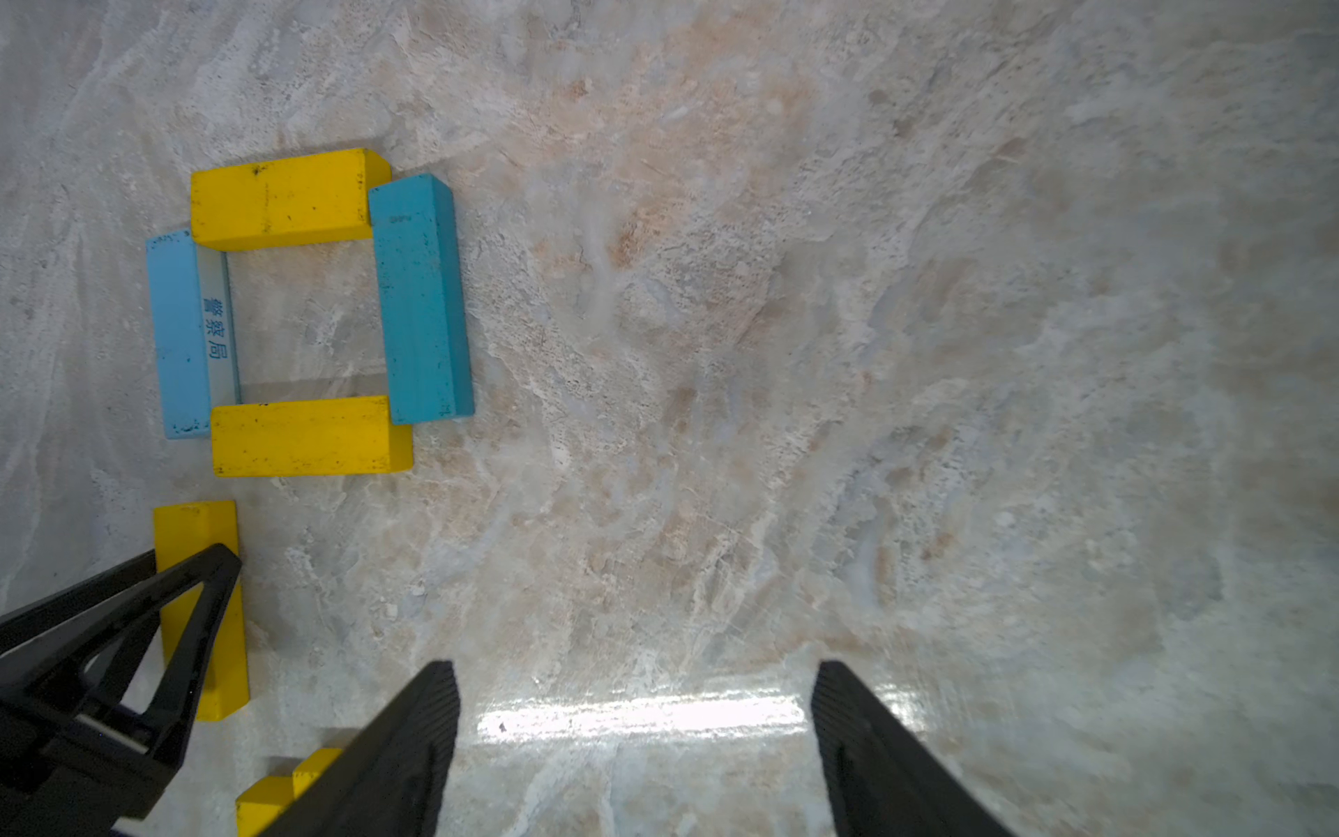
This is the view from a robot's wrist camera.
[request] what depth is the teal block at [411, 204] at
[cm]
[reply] 18.5
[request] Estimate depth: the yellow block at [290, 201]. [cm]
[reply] 19.7
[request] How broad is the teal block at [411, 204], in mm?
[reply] 32
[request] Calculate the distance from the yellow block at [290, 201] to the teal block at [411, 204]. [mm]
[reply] 58
